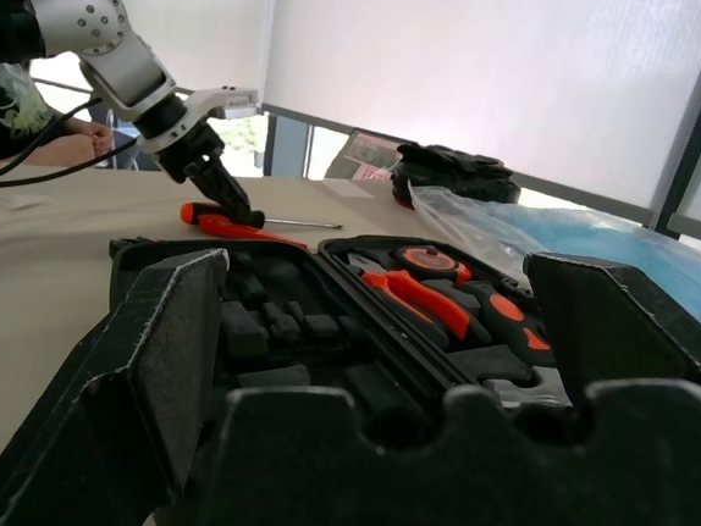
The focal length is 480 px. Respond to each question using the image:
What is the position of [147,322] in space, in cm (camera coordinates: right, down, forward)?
(-2.7, 0.8, 6.4)

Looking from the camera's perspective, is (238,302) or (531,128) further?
(531,128)

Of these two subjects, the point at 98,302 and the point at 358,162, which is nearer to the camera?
the point at 98,302

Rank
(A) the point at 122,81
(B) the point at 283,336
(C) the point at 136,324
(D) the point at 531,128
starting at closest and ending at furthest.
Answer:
(C) the point at 136,324, (B) the point at 283,336, (A) the point at 122,81, (D) the point at 531,128

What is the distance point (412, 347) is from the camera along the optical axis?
26.5cm

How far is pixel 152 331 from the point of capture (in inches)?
2.50

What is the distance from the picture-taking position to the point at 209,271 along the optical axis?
0.092m

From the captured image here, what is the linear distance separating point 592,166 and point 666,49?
0.722ft

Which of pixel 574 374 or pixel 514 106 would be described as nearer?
pixel 574 374

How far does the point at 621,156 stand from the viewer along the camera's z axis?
0.879m

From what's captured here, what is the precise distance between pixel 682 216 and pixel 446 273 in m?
0.646

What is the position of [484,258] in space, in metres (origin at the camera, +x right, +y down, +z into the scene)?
(0.132, -0.005, 0.476)

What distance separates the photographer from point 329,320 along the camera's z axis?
0.283 metres

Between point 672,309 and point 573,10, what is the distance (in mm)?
1053

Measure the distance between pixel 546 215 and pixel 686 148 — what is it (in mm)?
346

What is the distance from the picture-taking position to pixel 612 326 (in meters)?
0.073

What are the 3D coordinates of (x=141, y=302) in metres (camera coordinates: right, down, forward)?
(-0.030, 0.006, 0.069)

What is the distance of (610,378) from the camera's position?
7.3 cm

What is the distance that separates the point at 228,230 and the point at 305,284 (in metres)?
0.141

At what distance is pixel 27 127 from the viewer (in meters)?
0.818

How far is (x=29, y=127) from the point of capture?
0.822m

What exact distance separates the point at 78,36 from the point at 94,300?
19.6 cm

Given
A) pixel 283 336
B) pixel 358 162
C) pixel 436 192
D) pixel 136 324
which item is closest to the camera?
pixel 136 324
